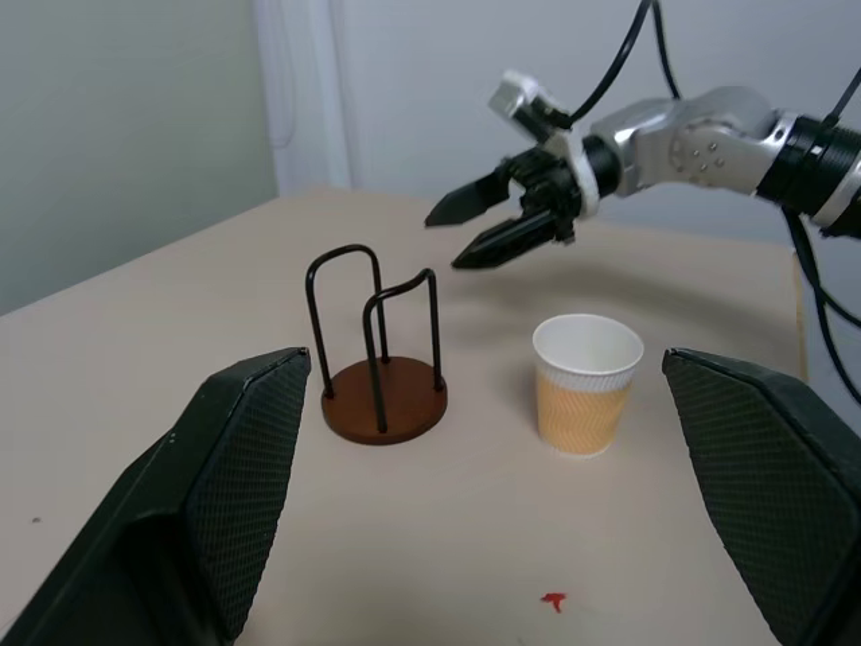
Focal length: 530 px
If the paper cup were knocked straight sideways toward the closer of the photo's left and right edges, which edge would it head for, right or left? right
Suppose the lens faces south horizontally: is the paper cup more to the west or east of the image centre? west
